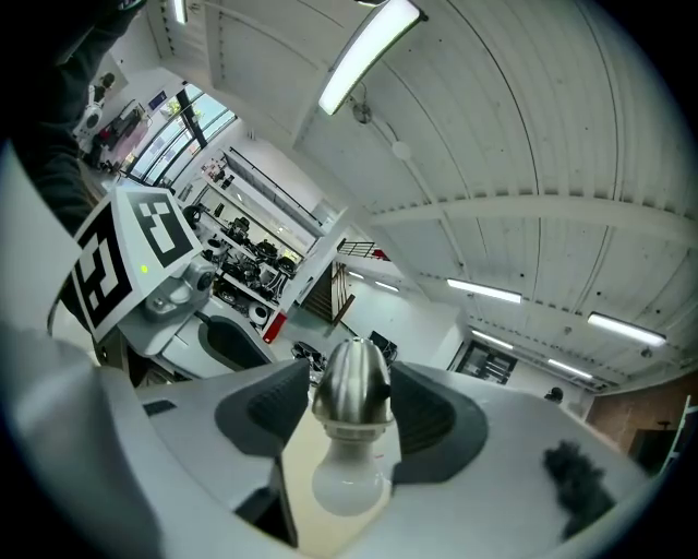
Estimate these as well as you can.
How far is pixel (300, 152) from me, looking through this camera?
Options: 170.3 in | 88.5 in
88.5 in
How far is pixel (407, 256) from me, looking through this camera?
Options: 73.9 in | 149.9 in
149.9 in
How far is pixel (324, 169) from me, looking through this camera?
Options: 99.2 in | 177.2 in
99.2 in
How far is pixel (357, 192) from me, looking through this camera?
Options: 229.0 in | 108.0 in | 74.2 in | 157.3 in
108.0 in
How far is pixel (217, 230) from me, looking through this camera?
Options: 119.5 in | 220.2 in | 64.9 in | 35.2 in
64.9 in
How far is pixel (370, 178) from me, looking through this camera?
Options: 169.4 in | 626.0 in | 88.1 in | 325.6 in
88.1 in
